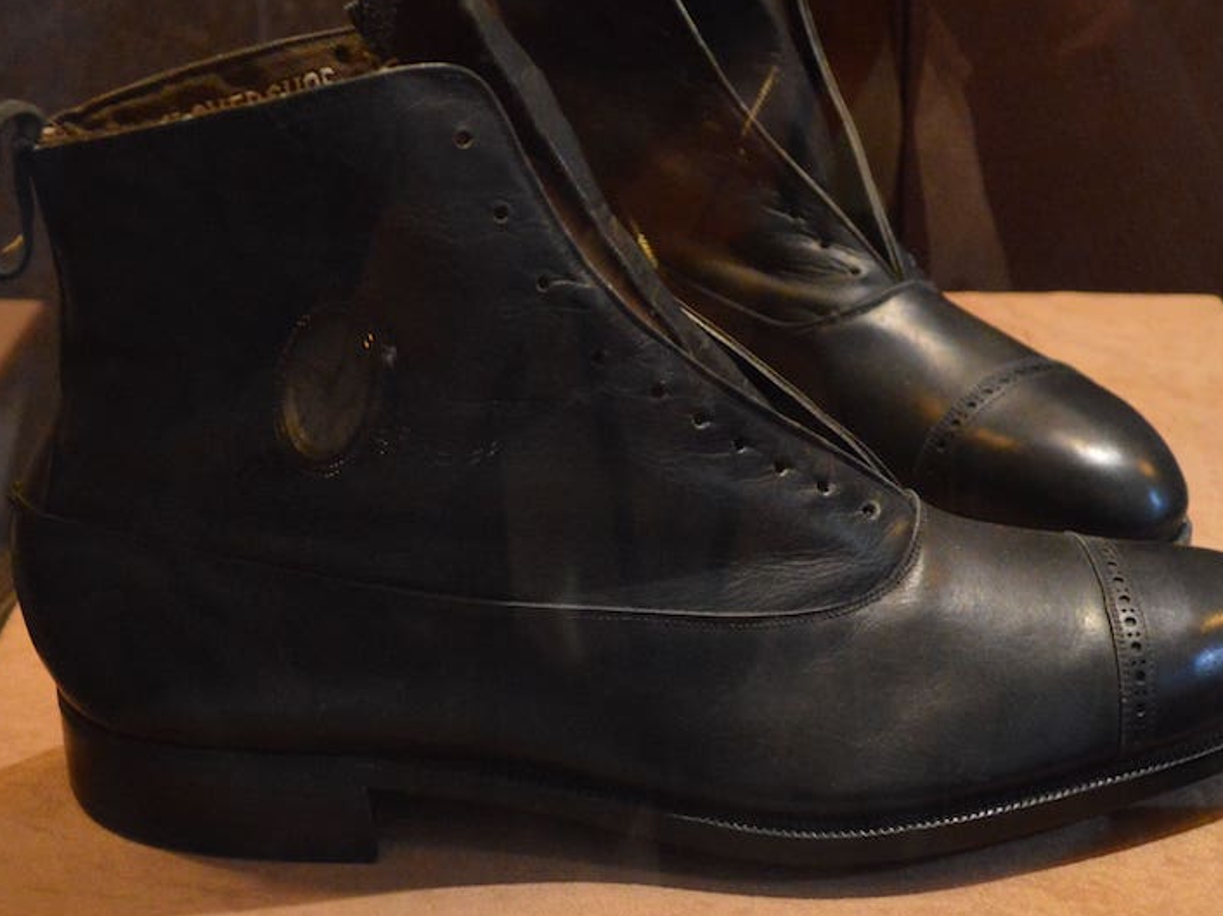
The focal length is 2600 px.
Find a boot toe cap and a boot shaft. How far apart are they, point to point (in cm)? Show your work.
Boot toe cap: at (1055, 459), depth ≈ 71.3 cm
Boot shaft: at (406, 355), depth ≈ 56.0 cm
Offset in the image plane ≈ 16.2 cm
Depth offset = 71.3 - 56.0 = 15.3 cm
Distance = sqrt(offset in the image plane^2 + depth offset^2) = sqrt(16.2^2 + 15.3^2) = 22.3 cm
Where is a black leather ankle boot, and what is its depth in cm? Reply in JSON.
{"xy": [534, 511], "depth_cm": 57.2}
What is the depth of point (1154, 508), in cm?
71.8
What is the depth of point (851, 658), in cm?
58.7
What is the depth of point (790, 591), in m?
0.586
